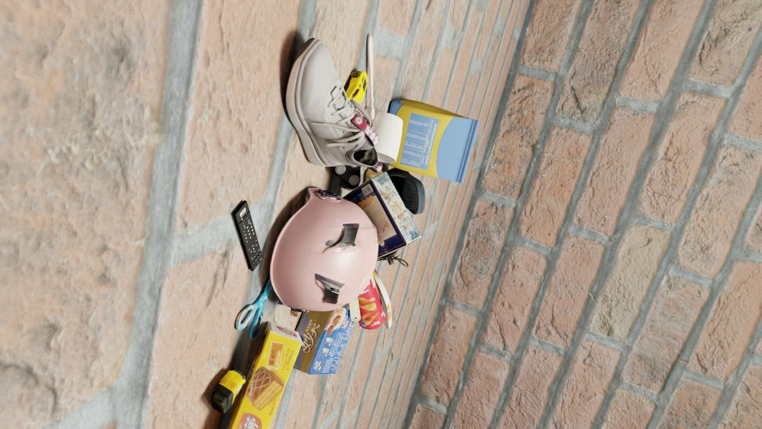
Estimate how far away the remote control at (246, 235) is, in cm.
83.7
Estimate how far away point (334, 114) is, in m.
0.811
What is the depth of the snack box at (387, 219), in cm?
108.1
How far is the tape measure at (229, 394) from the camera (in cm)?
90.5
